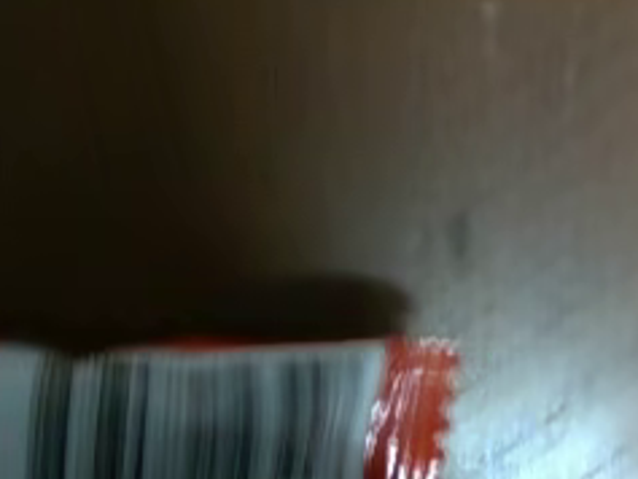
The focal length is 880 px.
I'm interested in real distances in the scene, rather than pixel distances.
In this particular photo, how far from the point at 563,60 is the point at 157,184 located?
3.8cm

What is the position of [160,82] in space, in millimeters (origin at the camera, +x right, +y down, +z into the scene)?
(-13, -13, 76)

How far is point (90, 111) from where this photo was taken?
3.00 inches

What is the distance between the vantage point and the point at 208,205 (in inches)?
3.11

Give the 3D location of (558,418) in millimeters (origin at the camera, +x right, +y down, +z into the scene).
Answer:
(25, 19, 88)

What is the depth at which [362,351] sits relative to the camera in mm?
80

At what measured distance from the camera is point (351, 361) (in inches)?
3.09

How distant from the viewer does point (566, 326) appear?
0.086 meters

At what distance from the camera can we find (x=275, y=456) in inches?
3.03

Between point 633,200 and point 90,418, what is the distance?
5.4cm

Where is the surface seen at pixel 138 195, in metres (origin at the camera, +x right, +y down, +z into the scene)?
(-0.015, -0.004, 0.078)

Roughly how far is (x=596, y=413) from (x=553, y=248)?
0.019 metres

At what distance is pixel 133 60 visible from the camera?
7.6 centimetres

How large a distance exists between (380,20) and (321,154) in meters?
0.013

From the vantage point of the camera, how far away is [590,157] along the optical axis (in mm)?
82

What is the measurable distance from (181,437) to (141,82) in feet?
0.099

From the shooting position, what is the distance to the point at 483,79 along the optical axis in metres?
0.079
